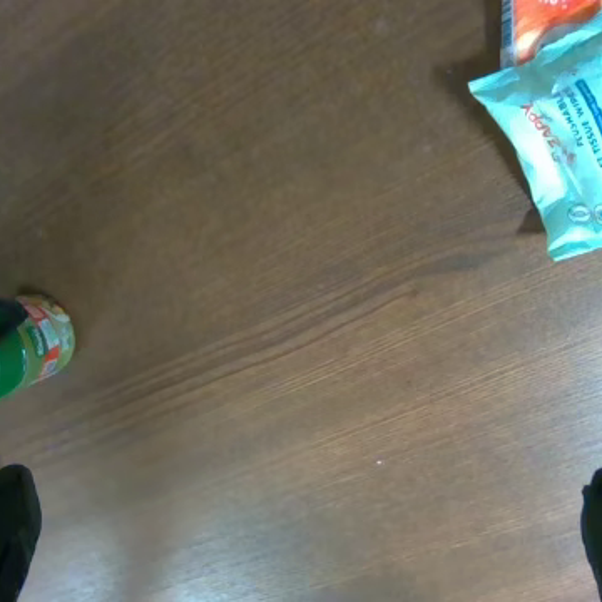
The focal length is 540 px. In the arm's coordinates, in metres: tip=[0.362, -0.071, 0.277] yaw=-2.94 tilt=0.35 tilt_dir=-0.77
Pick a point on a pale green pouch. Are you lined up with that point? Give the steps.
Pale green pouch: at (561, 101)
Going straight down, the gripper lands at: (391, 292)
Offset right in the image: about 0.089 m
Offset up in the image: about 0.112 m
Image right, in the arm's axes = (cos(yaw), sin(yaw)) = (cos(-2.94), sin(-2.94)) = (-0.980, -0.200)
Image up, in the arm's axes = (-sin(yaw), cos(yaw)) = (0.200, -0.980)
Move = offset right * image right + offset up * image up = 0.089 * (-0.980, -0.200) + 0.112 * (0.200, -0.980) = (-0.065, -0.128) m
Goal = tip + move = (0.362, -0.071) + (-0.065, -0.128) = (0.297, -0.199) m
Length of the move = sqrt((-0.065)^2 + (-0.128)^2) = 0.144 m
Lined up (within 0.02 m)? 0.144 >= 0.02, so no
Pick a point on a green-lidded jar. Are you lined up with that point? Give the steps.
Green-lidded jar: at (29, 357)
Going straight down, the gripper lands at: (391, 292)
Offset right in the image: about -0.237 m
Offset up in the image: about -0.043 m
Image right, in the arm's axes = (cos(yaw), sin(yaw)) = (cos(-2.94), sin(-2.94)) = (-0.980, -0.200)
Image up, in the arm's axes = (-sin(yaw), cos(yaw)) = (0.200, -0.980)
Move = offset right * image right + offset up * image up = -0.237 * (-0.980, -0.200) + (-0.043) * (0.200, -0.980) = (0.224, 0.090) m
Goal = tip + move = (0.362, -0.071) + (0.224, 0.090) = (0.586, 0.019) m
Length of the move = sqrt(0.224^2 + 0.090^2) = 0.241 m
Lined up (within 0.02 m)? 0.241 >= 0.02, so no
